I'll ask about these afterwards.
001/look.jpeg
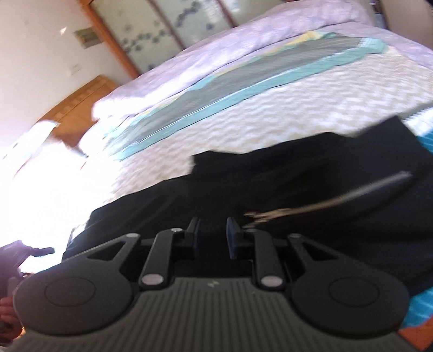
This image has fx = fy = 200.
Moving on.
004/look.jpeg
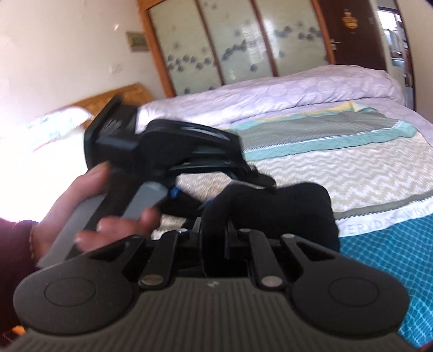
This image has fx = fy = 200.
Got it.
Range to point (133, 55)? The distance from the camera to point (133, 55) is 207.1 cm.
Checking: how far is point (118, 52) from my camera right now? The distance from the camera to point (118, 52) is 184.5 cm.
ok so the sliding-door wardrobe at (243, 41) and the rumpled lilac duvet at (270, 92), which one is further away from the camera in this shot Between the sliding-door wardrobe at (243, 41) and the rumpled lilac duvet at (270, 92), the more distant from the lens is the sliding-door wardrobe.
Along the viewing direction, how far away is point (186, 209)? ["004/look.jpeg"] The estimated depth of point (186, 209) from the camera is 24.8 cm.
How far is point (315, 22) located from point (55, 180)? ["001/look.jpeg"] A string stretched from point (315, 22) to point (55, 180) would measure 167.7 cm.
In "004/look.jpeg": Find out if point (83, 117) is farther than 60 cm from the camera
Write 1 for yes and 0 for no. 1
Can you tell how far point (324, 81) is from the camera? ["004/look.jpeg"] Point (324, 81) sits 98.5 cm from the camera.
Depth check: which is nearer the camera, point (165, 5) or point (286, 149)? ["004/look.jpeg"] Depth-wise, of point (165, 5) and point (286, 149), the nearer is point (286, 149).
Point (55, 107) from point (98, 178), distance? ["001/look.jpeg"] The real-world distance between point (55, 107) and point (98, 178) is approximately 122.8 cm.
